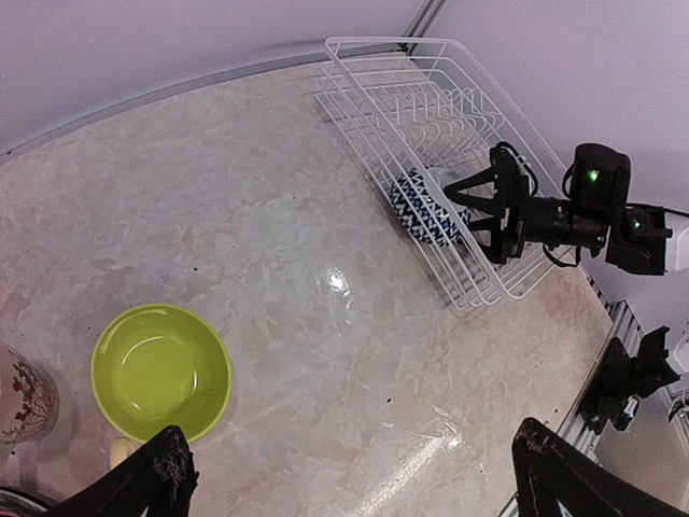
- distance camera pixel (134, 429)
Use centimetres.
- ~23.9 cm
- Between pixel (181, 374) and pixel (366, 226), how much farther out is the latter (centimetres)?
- ~18.1 cm
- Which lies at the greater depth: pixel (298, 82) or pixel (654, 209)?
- pixel (298, 82)
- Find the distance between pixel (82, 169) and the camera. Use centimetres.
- ~37.0 cm
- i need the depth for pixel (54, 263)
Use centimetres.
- ~31.8 cm
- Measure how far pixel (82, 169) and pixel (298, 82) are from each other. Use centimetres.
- ~35.0 cm
